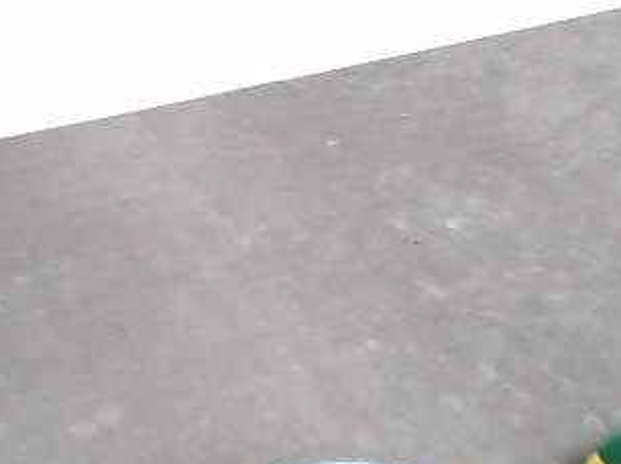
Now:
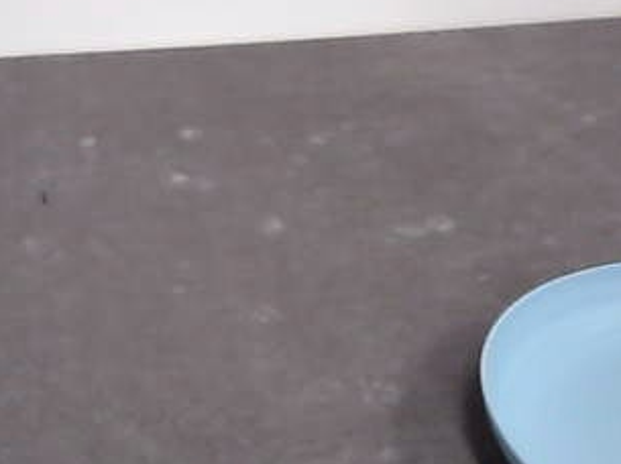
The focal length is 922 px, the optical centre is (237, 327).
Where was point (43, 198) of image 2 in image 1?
out of view
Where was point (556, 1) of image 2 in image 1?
[218, 75]
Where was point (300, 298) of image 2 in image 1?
out of view
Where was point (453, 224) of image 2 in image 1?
[119, 412]
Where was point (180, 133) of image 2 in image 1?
out of view
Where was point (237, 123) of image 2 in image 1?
out of view
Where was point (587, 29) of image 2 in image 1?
[248, 103]
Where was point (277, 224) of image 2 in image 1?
out of view
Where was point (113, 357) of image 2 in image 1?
out of view
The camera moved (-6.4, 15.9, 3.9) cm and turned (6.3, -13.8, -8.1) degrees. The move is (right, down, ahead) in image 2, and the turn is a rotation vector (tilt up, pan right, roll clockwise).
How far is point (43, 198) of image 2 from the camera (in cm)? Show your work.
Match in image 1: out of view, so can't triangulate
Estimated depth ≈ 51.5 cm
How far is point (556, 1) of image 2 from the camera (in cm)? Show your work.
Match in image 1: (218, 75)
Lens distortion: small
With the camera's turn undone = (218, 75) rotated by (-6.3, 13.8, 8.1) degrees = (470, 191)
Shift in y = 191 − 1 = 190 px
Pixels from centre = 191 − 327 = -136 px
Depth = (focal length × move down − pixels from centre × move ahead) / shift = (922 × 15.9 − (-136) × 3.9) / 190 = (14659.8 − (-530.4)) / 190 = 15190.2 / 190 = 79.9 cm
